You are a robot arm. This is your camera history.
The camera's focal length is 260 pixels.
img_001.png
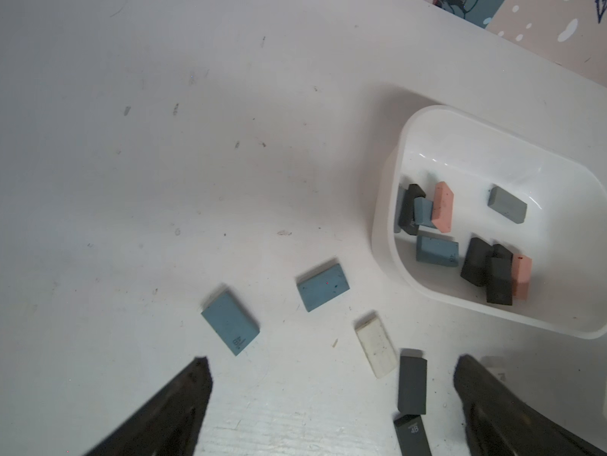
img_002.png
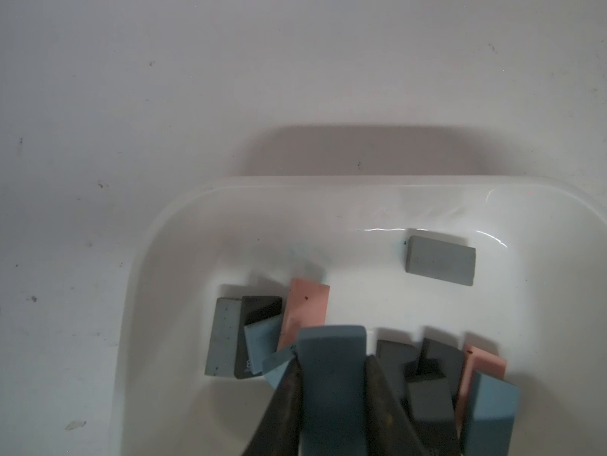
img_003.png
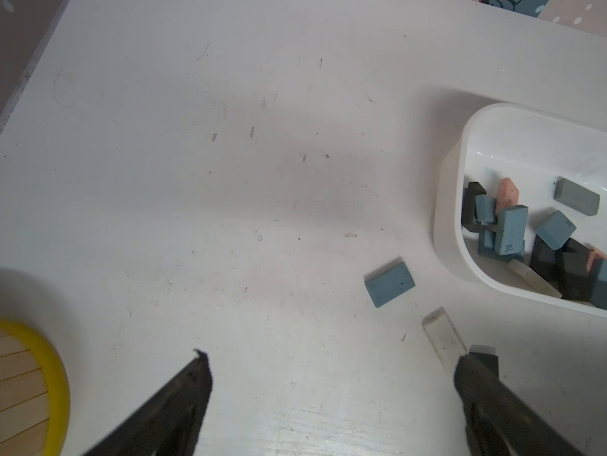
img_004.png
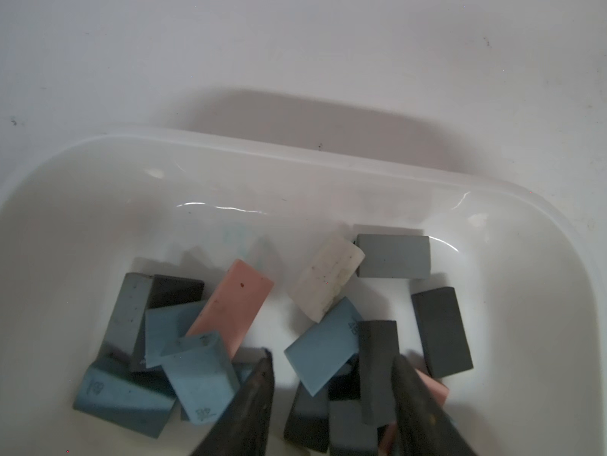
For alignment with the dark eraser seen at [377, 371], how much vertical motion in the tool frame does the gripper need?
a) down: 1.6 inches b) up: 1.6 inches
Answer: a)
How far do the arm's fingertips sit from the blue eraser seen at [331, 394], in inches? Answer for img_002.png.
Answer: 0.6 inches
